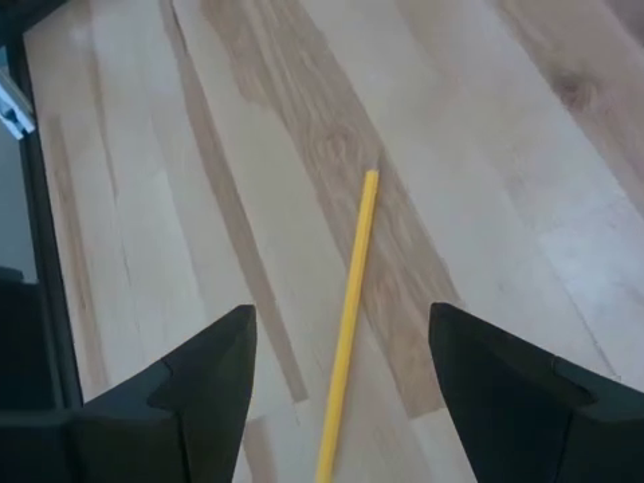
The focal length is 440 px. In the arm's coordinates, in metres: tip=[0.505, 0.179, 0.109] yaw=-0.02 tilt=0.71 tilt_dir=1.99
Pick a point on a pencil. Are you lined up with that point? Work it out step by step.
Pencil: pixel (349, 315)
Going straight down, the gripper lands at: (403, 341)
Gap right in the picture ≈ -0.025 m
Gap up in the picture ≈ 0.013 m
Picture right, in the arm's axes = (cos(yaw), sin(yaw)) = (cos(-0.02), sin(-0.02)) = (1.000, -0.020)
Picture up, in the arm's axes = (-sin(yaw), cos(yaw)) = (0.020, 1.000)
Move = gap right * picture right + gap up * picture up = -0.025 * (1.000, -0.020) + 0.013 * (0.020, 1.000) = (-0.025, 0.013) m
Target = tip + move = (0.505, 0.179) + (-0.025, 0.013) = (0.480, 0.192) m
Length of the move = sqrt((-0.025)^2 + 0.013^2) = 0.028 m
Lined up (within 0.02 m)? 0.028 >= 0.02, so no
